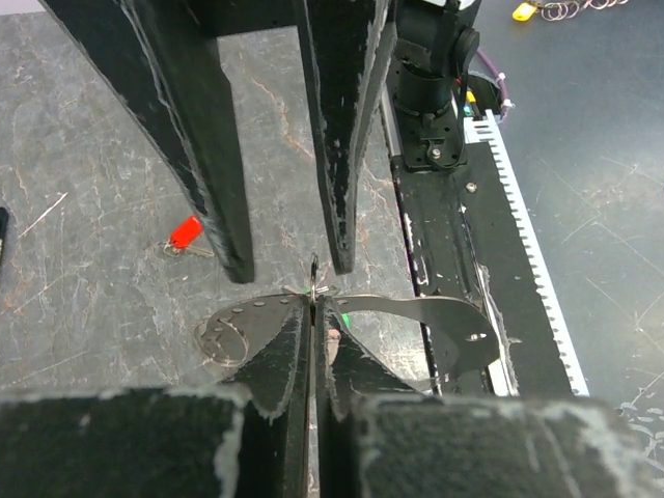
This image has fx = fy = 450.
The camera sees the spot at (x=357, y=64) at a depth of 9.3cm.
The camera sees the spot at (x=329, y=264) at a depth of 45.0cm.
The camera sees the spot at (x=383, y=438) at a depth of 3.2cm.
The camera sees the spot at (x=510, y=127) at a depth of 52.7cm.
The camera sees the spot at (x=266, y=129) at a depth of 53.6cm.
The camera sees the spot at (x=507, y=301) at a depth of 42.6cm.
